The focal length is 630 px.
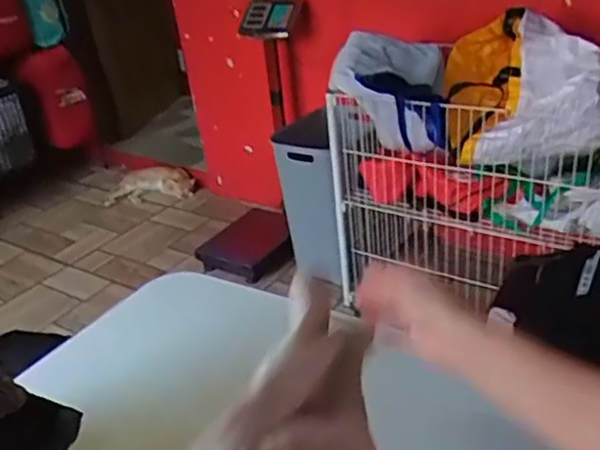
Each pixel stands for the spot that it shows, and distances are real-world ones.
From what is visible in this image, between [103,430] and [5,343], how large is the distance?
56.9cm

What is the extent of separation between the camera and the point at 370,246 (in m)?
2.079

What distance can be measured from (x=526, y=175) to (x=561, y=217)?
153 mm

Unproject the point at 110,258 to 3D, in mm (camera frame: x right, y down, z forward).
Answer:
(-793, 140, 2632)

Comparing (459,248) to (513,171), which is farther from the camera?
(459,248)

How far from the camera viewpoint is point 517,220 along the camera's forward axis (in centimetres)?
168.7

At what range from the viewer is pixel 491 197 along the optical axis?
5.558ft

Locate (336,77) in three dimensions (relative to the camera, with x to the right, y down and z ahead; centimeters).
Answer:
(9.5, -38.1, 163.0)

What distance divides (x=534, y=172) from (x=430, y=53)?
0.439 m

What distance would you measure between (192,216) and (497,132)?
1.681 metres

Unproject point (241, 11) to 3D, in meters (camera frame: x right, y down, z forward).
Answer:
(-0.220, -0.811, 2.402)

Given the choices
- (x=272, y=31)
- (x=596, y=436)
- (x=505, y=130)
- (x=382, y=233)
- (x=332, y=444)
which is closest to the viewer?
(x=596, y=436)

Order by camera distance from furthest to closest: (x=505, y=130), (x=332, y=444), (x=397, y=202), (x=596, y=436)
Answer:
(x=397, y=202) > (x=505, y=130) > (x=332, y=444) > (x=596, y=436)

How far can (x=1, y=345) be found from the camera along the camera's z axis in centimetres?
129.3

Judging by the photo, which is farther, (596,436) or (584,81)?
(584,81)

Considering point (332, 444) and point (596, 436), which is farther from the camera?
point (332, 444)

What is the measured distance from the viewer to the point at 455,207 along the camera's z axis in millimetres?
1728

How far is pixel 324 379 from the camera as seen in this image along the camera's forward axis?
1.775ft

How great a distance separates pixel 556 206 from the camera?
64.37 inches

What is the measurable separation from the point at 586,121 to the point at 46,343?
1410mm

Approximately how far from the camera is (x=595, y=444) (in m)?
0.404

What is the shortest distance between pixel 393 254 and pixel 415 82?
67.0 centimetres

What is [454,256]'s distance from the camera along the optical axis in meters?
2.177
